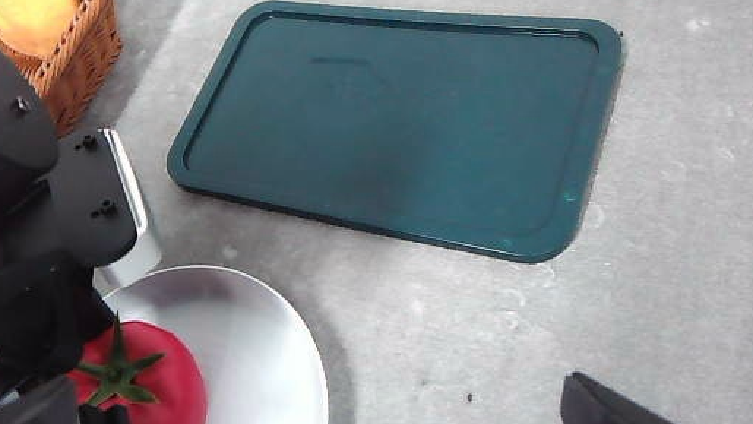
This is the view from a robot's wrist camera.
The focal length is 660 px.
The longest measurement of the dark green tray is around 10.3 in.
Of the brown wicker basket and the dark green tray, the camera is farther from the brown wicker basket.
